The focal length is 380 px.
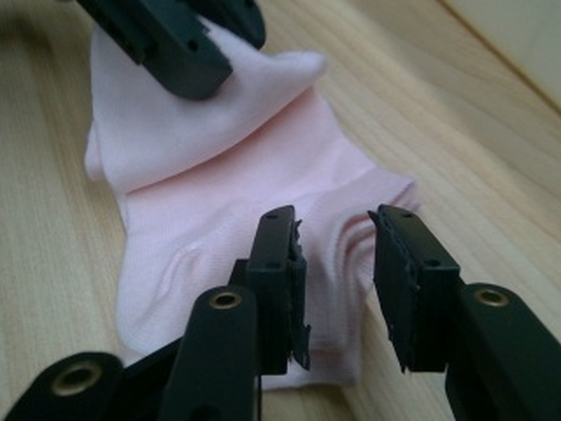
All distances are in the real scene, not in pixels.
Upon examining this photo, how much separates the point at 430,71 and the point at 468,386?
0.479 feet

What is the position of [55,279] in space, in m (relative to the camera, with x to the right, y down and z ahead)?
(-0.073, 0.022, 0.128)

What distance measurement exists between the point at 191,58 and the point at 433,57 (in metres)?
0.128

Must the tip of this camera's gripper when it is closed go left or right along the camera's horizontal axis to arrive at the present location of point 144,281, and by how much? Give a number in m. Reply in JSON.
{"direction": "left", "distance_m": 0.051}

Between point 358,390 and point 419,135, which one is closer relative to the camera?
point 358,390

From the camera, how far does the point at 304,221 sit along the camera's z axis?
4.06 inches

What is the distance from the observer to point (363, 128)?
0.152m

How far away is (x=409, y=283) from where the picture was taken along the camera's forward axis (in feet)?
0.224

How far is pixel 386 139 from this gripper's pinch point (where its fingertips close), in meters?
0.057

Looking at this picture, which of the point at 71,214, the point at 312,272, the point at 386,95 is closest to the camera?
the point at 312,272

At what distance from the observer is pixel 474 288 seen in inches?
2.52

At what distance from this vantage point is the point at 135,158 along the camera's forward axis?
10.8 cm

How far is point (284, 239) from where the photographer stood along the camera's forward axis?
7.7cm

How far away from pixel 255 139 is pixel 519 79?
0.413ft

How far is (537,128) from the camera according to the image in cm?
14.7

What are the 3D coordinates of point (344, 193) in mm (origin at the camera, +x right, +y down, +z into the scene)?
(19, -5, 111)

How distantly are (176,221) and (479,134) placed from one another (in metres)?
0.120

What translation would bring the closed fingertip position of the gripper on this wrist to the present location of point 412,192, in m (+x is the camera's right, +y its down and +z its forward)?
(0.022, -0.012, -0.004)

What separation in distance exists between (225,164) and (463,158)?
0.090 m

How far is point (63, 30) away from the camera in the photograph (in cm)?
19.7

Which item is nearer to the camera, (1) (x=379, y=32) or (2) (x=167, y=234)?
(2) (x=167, y=234)

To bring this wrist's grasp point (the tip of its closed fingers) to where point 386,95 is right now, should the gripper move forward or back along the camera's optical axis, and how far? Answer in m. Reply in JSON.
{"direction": "forward", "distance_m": 0.050}

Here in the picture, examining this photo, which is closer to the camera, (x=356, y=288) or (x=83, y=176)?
(x=356, y=288)

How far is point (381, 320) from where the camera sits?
0.103 meters

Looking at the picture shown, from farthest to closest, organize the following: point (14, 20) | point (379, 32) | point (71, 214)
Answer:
point (14, 20), point (379, 32), point (71, 214)

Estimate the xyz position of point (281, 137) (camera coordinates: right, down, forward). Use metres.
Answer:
(0.001, -0.023, 0.120)

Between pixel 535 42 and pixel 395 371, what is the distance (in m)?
0.139
